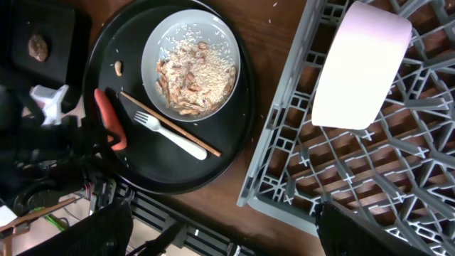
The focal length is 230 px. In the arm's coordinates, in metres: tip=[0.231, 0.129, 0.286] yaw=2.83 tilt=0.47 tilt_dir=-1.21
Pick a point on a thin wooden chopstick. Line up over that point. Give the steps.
Thin wooden chopstick: at (161, 118)
Spot straight below the gripper: (280, 139)
Offset right in the image ≈ -0.219 m
Offset up in the image ≈ 0.029 m
Image right, in the arm's axes = (cos(yaw), sin(yaw)) = (cos(2.83), sin(2.83)) = (-0.952, 0.307)
Image up, in the arm's axes = (-sin(yaw), cos(yaw)) = (-0.307, -0.952)
Move = offset right × image right + offset up × image up = -0.219 × (-0.952, 0.307) + 0.029 × (-0.307, -0.952) = (0.200, -0.095) m
Goal = tip + move = (0.231, 0.129) + (0.200, -0.095) = (0.431, 0.034) m
Distance to move = √(0.200² + (-0.095)²) = 0.221 m
Lined up to begin with (within 0.02 m)? 0.221 ≥ 0.02, so no
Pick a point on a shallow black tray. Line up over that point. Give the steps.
Shallow black tray: at (163, 171)
Spot straight below the gripper: (280, 139)
Offset right in the image ≈ -0.220 m
Offset up in the image ≈ -0.073 m
Image right, in the arm's axes = (cos(yaw), sin(yaw)) = (cos(2.83), sin(2.83)) = (-0.952, 0.307)
Image up, in the arm's axes = (-sin(yaw), cos(yaw)) = (-0.307, -0.952)
Move = offset right × image right + offset up × image up = -0.220 × (-0.952, 0.307) + (-0.073) × (-0.307, -0.952) = (0.232, 0.002) m
Goal = tip + move = (0.231, 0.129) + (0.232, 0.002) = (0.463, 0.131) m
Distance to move = √(0.232² + 0.002²) = 0.232 m
Lined up to begin with (within 0.02 m)? 0.232 ≥ 0.02, so no
